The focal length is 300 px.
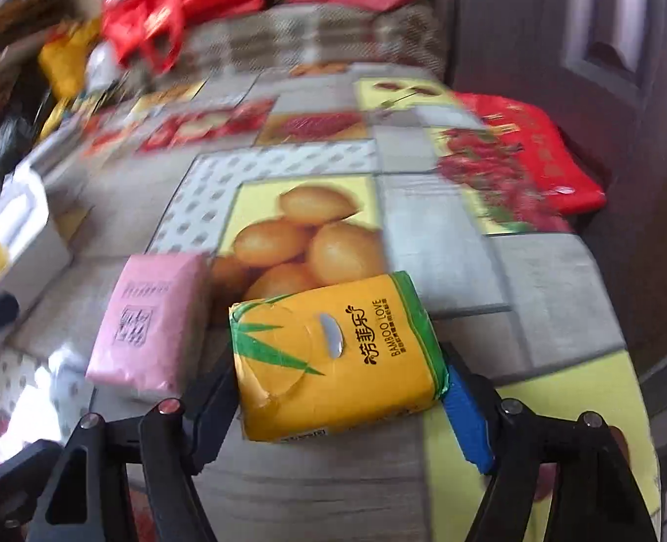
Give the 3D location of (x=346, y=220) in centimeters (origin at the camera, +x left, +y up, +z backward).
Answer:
(-0.8, 3.1, -18.3)

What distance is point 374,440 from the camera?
0.104 meters

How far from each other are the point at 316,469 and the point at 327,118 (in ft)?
0.967

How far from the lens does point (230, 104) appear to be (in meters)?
0.347

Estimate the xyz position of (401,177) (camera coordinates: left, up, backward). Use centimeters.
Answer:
(-4.9, 6.7, -20.8)

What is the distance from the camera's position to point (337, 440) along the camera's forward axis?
10.5 centimetres

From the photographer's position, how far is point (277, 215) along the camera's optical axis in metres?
0.192

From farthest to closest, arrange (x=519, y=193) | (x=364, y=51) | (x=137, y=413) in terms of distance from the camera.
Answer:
(x=364, y=51), (x=519, y=193), (x=137, y=413)

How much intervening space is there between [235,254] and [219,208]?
1.98 inches

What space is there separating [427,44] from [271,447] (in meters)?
0.651

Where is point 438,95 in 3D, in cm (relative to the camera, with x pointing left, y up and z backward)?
(-13.4, 22.6, -32.8)

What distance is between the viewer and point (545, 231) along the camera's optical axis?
161 mm

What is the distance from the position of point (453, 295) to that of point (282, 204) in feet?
0.404

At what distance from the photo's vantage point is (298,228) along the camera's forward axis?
181 mm

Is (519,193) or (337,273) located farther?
(519,193)

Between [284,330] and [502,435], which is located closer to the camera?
[502,435]

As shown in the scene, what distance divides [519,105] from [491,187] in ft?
1.576

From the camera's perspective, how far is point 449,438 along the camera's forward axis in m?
0.100

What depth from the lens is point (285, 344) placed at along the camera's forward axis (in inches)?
3.98

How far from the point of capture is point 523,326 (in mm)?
126

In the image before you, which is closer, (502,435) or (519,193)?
(502,435)

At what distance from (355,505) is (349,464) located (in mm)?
17

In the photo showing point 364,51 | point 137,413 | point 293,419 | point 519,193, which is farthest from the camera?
point 364,51
